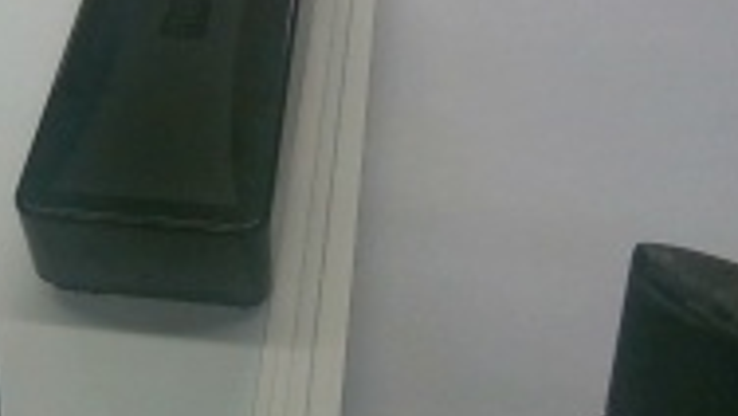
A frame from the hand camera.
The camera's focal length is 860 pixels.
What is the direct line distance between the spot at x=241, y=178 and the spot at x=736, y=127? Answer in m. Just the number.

0.14

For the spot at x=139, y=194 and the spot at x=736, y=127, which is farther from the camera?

spot at x=736, y=127

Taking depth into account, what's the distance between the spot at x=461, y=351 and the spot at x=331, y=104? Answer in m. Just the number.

0.07

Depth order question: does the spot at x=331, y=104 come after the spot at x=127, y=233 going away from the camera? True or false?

true

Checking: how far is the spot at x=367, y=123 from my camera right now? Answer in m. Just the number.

0.23

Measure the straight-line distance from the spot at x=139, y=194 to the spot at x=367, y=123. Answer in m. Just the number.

0.08

